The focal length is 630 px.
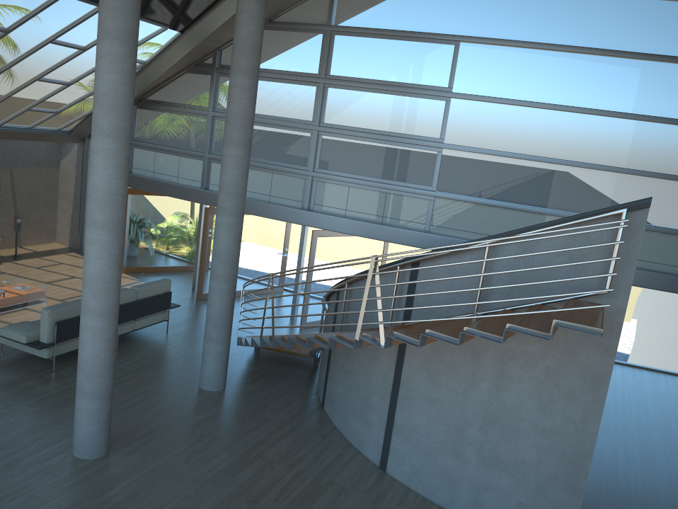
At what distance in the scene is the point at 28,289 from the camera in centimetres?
1131

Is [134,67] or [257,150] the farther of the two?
[257,150]

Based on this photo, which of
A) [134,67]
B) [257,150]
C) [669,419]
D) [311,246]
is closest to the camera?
[134,67]

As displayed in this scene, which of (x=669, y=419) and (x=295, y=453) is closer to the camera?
(x=295, y=453)

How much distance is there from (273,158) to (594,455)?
25.8ft

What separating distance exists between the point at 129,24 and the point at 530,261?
4.48m

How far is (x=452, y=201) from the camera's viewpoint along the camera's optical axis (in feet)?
37.4

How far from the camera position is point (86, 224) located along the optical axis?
643cm

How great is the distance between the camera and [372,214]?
11.9m

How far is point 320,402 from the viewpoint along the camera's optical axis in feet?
29.7

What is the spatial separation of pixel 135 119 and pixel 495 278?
35.4ft

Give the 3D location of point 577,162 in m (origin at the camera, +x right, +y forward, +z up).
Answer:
(4.07, 10.68, 1.57)

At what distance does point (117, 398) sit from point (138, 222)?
691cm

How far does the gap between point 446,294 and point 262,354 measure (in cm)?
485

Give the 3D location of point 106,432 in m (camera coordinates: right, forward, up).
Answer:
(-2.55, 6.92, -1.95)

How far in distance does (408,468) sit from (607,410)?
4742 millimetres

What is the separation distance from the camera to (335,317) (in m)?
8.66

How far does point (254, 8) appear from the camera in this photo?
7990 mm

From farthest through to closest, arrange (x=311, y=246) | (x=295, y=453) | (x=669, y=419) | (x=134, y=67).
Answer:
(x=311, y=246) → (x=669, y=419) → (x=295, y=453) → (x=134, y=67)

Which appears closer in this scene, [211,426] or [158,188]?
[211,426]

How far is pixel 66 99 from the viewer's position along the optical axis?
1288cm

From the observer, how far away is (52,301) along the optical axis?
39.1 ft

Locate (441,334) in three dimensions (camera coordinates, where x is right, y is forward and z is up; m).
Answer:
(0.88, 5.35, -0.68)
